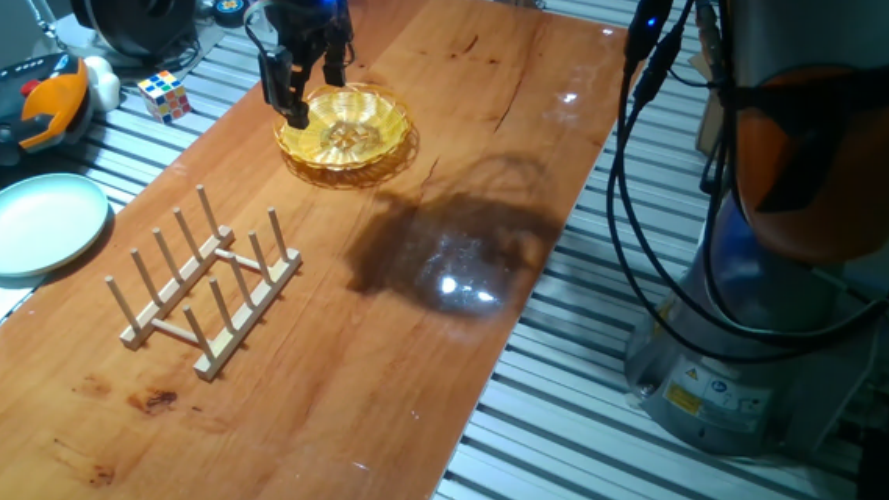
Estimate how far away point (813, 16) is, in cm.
44.2
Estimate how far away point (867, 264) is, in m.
0.486
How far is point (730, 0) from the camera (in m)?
0.492
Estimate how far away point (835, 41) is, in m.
0.442
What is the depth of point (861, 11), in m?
0.430
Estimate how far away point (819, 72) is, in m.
0.452
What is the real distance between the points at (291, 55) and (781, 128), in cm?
46.9
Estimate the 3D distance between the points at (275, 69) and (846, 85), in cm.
49.8
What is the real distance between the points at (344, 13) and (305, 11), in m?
0.101
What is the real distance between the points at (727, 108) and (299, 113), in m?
0.444
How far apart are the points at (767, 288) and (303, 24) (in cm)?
48.7
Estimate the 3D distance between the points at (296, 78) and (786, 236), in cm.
49.5
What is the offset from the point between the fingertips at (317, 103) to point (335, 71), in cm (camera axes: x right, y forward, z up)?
1.9, 1.0, 4.1
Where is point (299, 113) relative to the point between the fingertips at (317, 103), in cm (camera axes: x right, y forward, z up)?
-1.4, -4.8, -2.0
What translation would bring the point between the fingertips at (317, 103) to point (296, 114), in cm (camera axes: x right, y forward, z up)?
-1.8, -4.9, -2.2
